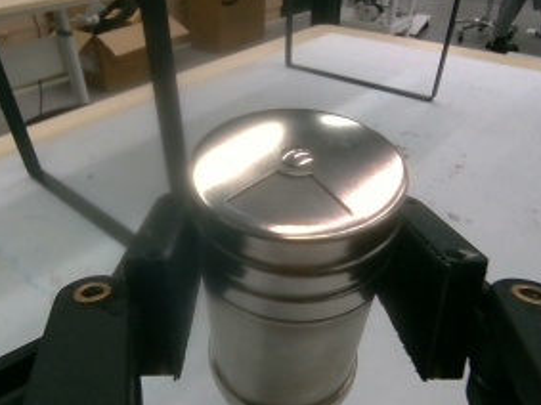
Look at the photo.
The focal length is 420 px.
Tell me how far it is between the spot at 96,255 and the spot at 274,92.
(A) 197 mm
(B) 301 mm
(B) 301 mm

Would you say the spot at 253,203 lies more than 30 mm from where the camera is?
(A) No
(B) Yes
(B) Yes

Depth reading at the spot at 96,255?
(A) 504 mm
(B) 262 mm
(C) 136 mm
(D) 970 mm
(B) 262 mm

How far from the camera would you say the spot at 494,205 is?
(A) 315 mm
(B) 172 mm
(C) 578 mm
(A) 315 mm

